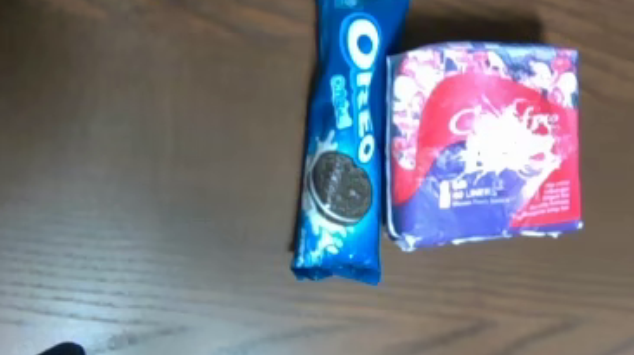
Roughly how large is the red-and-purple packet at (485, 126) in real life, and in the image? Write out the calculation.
Real span ≈ 12.0 cm
Edges: (485, 44), (485, 239)
Span in pixels = 239 - 44 = 195 px
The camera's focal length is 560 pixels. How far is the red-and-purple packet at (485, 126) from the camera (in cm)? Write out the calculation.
Distance = focal length * real span / span in pixels = 560 * 12.0 / 195 = 34.5 cm
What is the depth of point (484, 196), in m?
0.345
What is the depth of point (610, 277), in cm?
45.9
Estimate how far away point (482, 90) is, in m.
0.338
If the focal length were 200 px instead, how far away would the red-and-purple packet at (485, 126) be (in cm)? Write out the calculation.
Distance = focal length * real span / span in pixels = 200 * 12.0 / 195 = 12.3 cm
